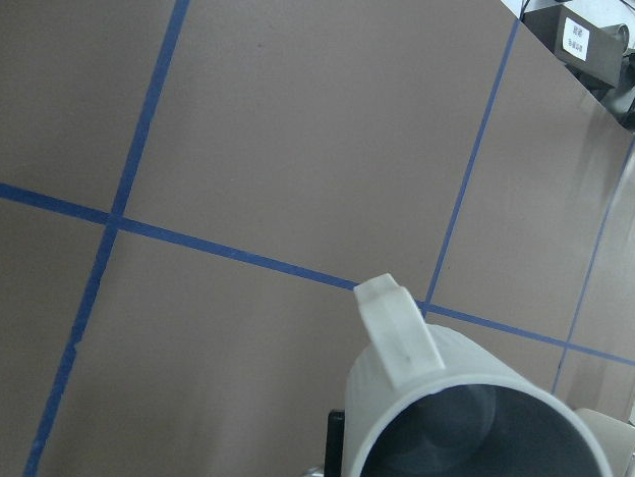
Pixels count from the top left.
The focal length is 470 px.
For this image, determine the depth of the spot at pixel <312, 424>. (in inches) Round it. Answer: 21
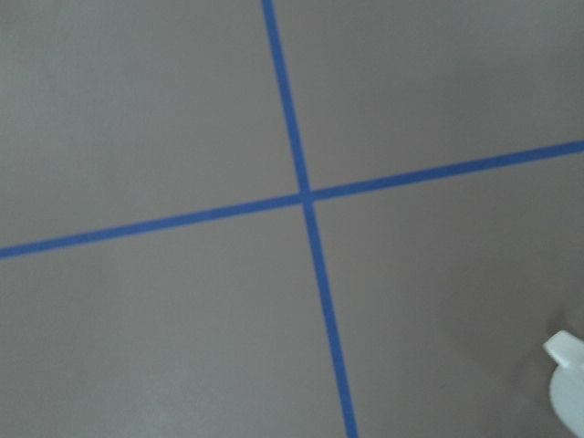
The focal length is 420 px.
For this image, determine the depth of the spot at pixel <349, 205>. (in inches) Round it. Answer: 15
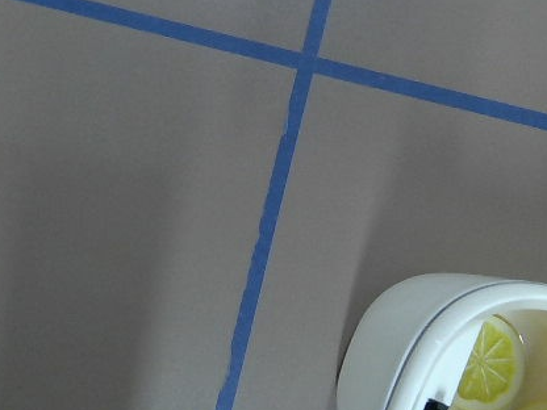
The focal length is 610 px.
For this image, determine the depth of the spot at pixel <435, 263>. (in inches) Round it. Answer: 15
